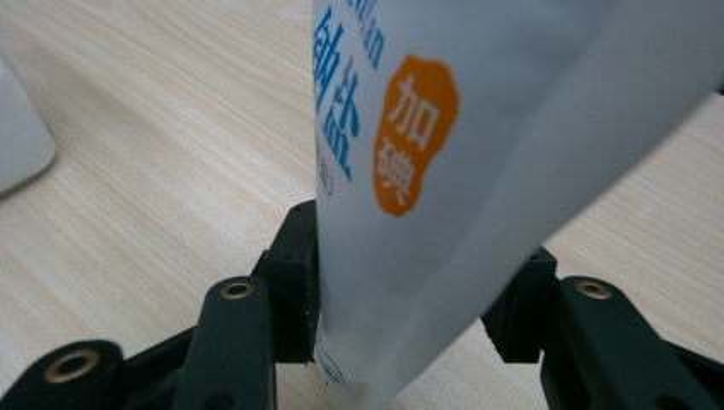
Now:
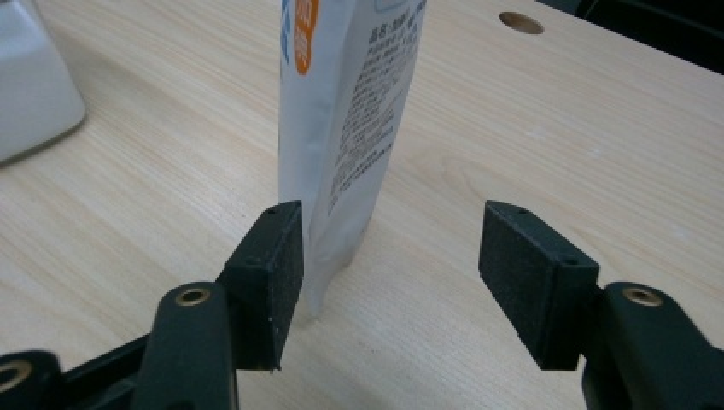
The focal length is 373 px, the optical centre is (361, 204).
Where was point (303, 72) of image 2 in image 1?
moved
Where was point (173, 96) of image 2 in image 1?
[164, 130]
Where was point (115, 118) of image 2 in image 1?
[91, 159]
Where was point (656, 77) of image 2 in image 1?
[700, 117]
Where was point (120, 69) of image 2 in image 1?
[103, 93]
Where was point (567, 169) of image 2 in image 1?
[617, 234]
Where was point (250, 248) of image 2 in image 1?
on the gripper
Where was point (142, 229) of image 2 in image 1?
[113, 316]
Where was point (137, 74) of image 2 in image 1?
[123, 100]
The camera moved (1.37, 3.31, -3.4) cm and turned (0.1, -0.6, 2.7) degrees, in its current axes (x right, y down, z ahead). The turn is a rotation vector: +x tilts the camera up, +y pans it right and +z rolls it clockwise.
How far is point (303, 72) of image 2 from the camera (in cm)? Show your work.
Match in image 1: it moved, so can't triangulate
Depth by eye ≈ 7.8 cm
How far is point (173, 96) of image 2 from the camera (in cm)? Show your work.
Match in image 1: (164, 130)
Lens distortion: small
Without the rotation = (164, 130) rotated by (-0.1, 0.6, -2.7) degrees = (166, 140)
Shift in y = 140 − 96 = 44 px
Pixels from centre = 140 − 204 = -64 px
Depth = (focal length × move down − pixels from centre × move ahead) / shift = (373 × 3.31 − (-64) × (-3.4)) / 44 = (1234.63 − 217.6) / 44 = 1017.03 / 44 = 23.1 cm
